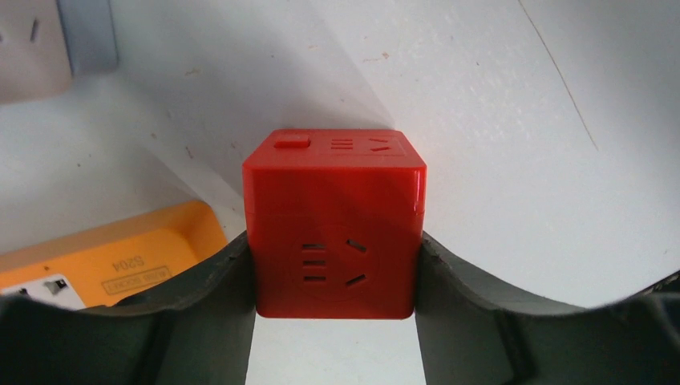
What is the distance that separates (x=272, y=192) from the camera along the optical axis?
0.108m

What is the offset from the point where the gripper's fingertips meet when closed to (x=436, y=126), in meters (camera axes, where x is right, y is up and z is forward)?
(0.045, 0.050, 0.012)

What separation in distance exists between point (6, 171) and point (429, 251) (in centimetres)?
20.4

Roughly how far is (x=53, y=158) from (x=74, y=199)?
0.022 m

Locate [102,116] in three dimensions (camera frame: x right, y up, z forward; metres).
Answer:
(-0.111, 0.035, 0.159)

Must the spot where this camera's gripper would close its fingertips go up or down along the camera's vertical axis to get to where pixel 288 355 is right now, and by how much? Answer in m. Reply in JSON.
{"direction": "down", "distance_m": 0.083}

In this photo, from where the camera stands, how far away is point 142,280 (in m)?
0.155

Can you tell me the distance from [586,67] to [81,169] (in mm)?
241

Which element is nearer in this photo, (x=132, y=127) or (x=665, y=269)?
(x=132, y=127)

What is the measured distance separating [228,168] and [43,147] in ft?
0.290

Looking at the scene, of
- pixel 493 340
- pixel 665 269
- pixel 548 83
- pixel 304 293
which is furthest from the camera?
pixel 665 269

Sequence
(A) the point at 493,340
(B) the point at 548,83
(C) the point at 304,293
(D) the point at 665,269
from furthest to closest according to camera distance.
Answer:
(D) the point at 665,269 → (B) the point at 548,83 → (C) the point at 304,293 → (A) the point at 493,340

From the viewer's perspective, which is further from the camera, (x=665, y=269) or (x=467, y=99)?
(x=665, y=269)

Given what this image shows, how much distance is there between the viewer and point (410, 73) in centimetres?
15.2

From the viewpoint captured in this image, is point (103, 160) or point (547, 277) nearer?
point (103, 160)

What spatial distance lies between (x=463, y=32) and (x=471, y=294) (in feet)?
0.377

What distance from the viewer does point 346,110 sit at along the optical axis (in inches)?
6.22

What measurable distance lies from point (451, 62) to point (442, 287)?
10.0cm

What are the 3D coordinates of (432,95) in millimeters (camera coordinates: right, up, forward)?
(41, 44, 156)

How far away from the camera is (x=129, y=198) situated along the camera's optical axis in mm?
174

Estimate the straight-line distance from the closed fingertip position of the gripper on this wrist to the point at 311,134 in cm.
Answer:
4.6

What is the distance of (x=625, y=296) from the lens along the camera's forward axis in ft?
0.653

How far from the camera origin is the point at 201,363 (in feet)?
0.259

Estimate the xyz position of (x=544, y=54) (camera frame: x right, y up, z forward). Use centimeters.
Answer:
(8.8, 6.0, 14.9)

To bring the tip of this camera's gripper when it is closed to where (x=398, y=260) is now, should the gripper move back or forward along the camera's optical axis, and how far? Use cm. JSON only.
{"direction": "back", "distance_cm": 3.3}

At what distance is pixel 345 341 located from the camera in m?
0.210

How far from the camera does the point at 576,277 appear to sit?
0.194 meters
